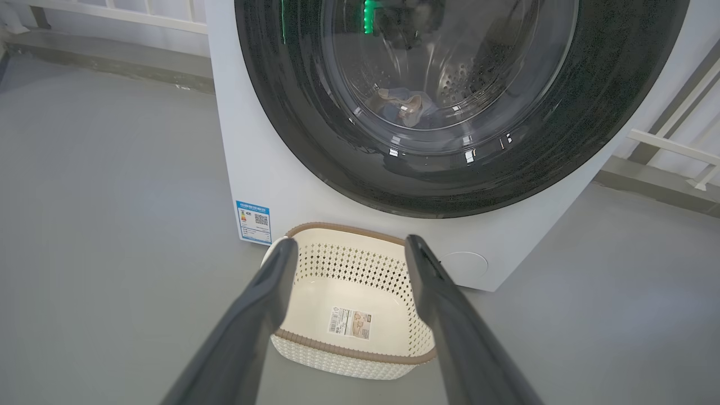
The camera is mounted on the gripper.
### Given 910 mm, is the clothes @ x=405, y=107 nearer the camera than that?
Yep

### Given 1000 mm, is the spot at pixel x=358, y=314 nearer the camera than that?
Yep

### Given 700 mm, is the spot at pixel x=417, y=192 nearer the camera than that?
Yep

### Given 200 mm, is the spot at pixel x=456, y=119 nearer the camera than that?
Nope

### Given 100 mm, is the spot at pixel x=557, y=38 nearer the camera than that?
Nope

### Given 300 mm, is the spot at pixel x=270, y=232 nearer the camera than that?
Nope

